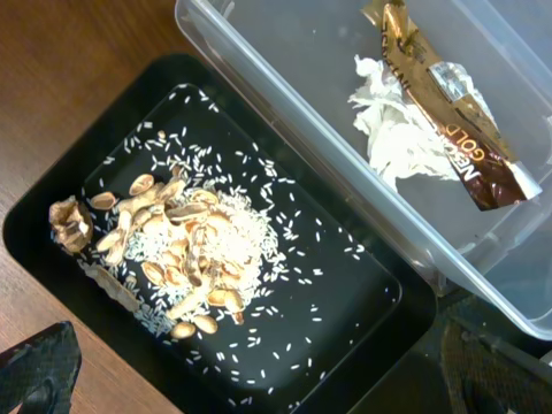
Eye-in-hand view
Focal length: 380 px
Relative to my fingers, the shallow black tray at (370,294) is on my right.
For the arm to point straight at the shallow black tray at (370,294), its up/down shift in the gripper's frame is 0.124 metres down.
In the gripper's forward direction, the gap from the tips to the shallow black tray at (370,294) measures 0.170 metres.
